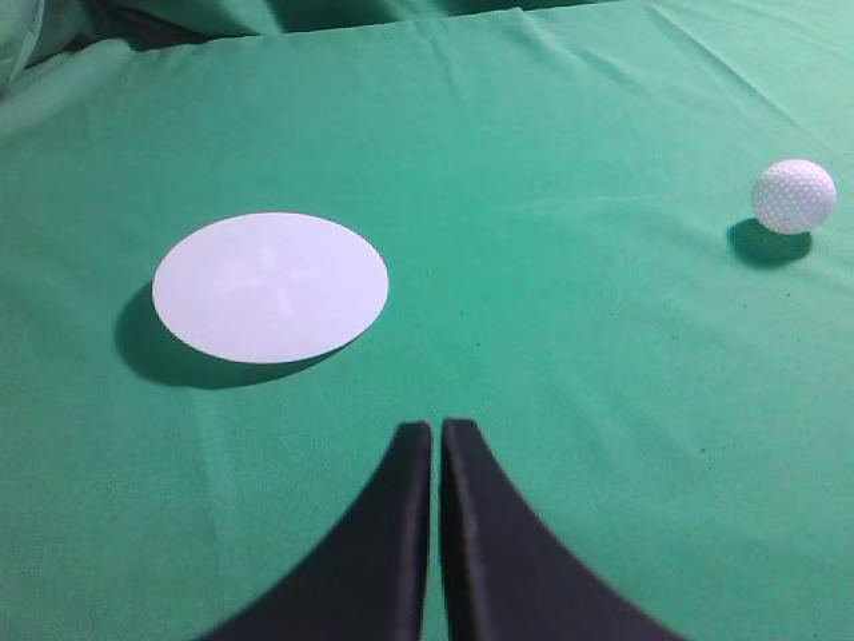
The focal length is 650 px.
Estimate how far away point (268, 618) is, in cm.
6.2
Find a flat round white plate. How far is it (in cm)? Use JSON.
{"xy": [271, 287], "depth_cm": 34.3}
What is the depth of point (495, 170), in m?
0.44
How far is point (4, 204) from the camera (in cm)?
42.5
